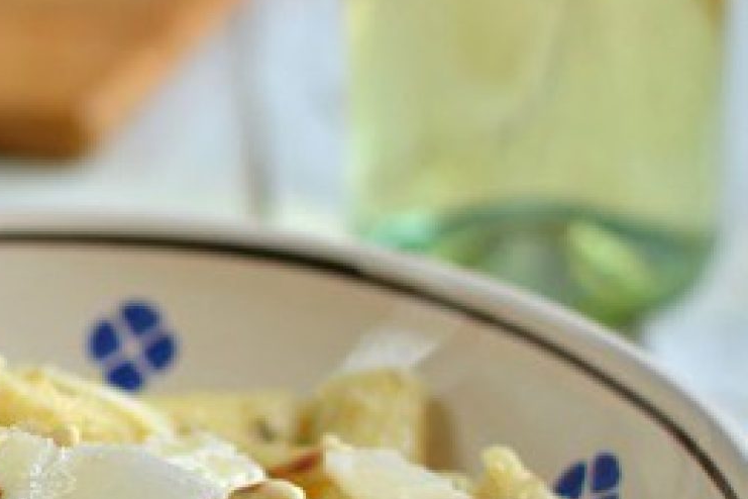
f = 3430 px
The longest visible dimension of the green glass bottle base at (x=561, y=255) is 68 millimeters.
